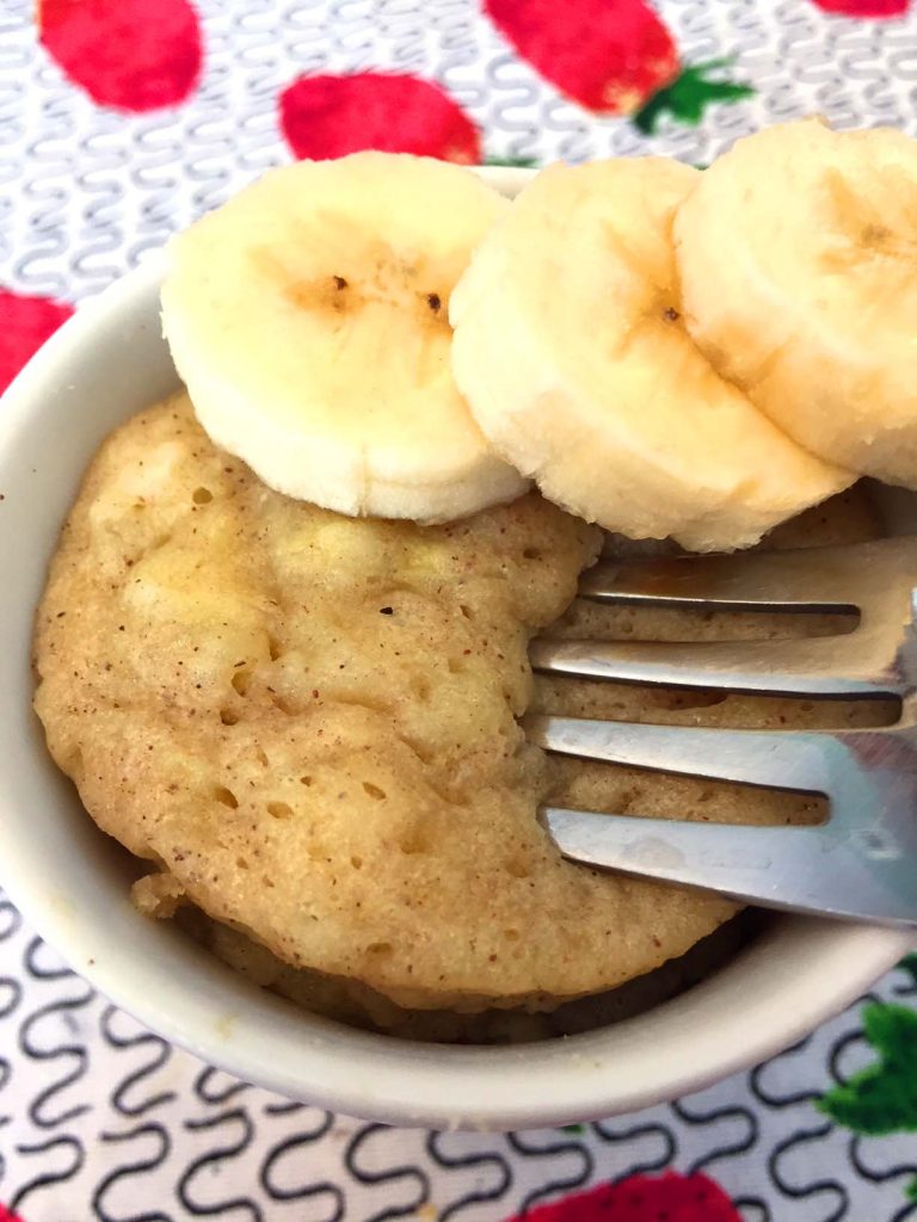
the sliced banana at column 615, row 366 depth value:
6 inches.
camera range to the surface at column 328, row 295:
6 inches.
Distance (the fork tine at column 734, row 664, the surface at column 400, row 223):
2 inches.
